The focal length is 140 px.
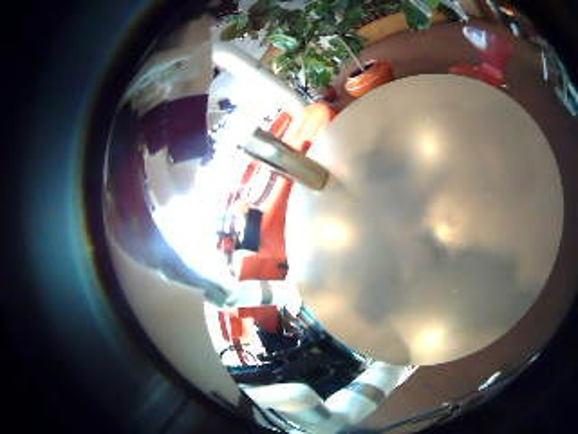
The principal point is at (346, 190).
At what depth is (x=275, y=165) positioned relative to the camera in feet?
1.159

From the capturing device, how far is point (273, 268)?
53.37 inches

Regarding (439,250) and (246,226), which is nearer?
(439,250)

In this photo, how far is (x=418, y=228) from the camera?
0.243 metres

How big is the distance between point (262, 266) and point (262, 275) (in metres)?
0.138

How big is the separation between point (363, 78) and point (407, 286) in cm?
187.8

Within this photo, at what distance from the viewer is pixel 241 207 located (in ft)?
3.253

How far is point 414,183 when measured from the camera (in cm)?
28.0

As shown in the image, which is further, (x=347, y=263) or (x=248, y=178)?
(x=248, y=178)

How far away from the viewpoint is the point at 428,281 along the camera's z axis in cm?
19.2

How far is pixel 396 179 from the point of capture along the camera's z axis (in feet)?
1.022

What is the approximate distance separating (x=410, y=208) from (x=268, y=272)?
175.5 centimetres

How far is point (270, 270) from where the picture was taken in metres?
1.325

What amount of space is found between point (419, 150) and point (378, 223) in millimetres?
199

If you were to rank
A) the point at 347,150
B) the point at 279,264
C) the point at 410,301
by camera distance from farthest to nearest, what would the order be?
the point at 279,264
the point at 347,150
the point at 410,301

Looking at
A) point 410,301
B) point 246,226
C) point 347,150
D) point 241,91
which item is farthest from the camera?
point 241,91

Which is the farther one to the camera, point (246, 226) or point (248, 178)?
point (248, 178)

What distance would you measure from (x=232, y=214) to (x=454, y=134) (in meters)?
5.104

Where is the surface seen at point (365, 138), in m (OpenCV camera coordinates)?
(0.063, -0.174, 0.427)

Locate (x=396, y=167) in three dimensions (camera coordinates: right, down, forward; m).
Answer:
(0.124, -0.059, 0.323)

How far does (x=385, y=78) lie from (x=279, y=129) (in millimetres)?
2669

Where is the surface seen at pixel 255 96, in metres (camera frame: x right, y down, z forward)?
(-3.120, -3.225, 3.451)

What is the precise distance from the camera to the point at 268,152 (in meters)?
0.323
